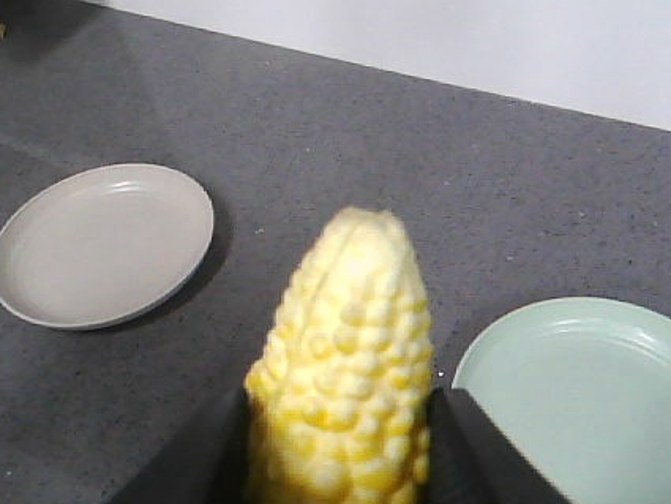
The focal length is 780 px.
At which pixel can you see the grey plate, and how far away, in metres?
(101, 245), 0.710 metres

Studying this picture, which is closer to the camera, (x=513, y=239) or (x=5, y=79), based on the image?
(x=513, y=239)

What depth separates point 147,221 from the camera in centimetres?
72.1

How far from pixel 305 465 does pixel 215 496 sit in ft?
0.036

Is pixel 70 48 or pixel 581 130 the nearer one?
pixel 581 130

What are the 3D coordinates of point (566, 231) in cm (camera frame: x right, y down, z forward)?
(19.7, -1.8, 66.4)

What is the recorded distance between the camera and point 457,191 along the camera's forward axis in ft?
2.336

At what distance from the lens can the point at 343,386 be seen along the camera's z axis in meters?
0.104

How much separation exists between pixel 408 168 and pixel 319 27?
0.233 meters

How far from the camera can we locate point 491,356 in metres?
0.574

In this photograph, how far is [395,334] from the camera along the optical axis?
0.347ft

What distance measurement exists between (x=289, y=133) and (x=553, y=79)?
268mm

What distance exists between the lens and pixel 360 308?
10.5 cm

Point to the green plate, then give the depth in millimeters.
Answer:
(610, 425), 526 millimeters

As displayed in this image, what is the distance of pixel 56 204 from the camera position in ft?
2.488

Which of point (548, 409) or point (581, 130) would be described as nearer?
point (548, 409)

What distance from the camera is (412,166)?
0.744 m

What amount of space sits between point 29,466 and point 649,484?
1.400 feet

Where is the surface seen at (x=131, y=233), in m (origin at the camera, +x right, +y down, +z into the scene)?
(-0.185, -0.017, 0.714)
